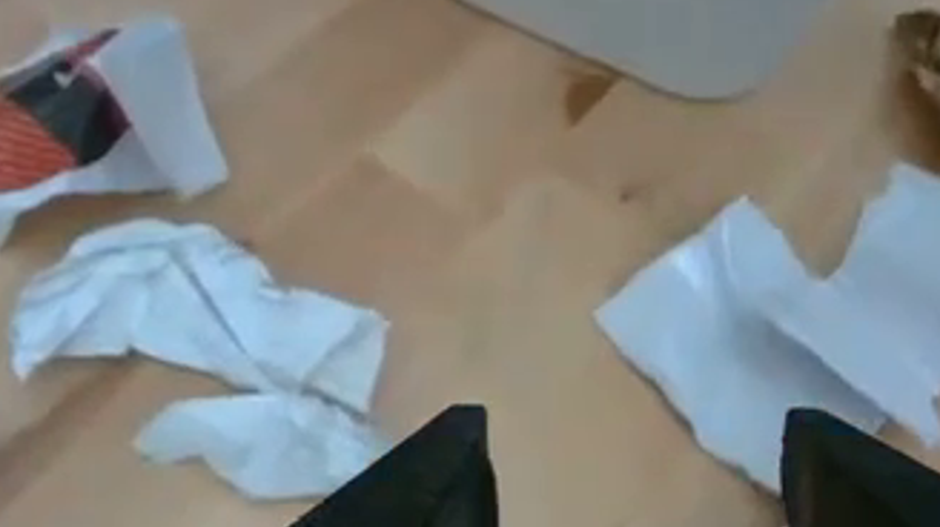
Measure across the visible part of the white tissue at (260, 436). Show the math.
Physical size ≈ 2.6 cm
Opposite edges: (260, 396), (260, 499)
Size in the image = 499 − 396 = 103 px
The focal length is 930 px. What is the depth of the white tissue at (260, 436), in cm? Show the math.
Depth = focal length × physical size / size in the image = 930 × 2.6 / 103 = 23.5 cm
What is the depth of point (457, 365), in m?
0.26
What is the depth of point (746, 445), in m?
0.27
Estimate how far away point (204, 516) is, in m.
0.23
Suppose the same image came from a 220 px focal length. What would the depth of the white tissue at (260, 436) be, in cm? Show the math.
Depth = focal length × physical size / size in the image = 220 × 2.6 / 103 = 5.6 cm
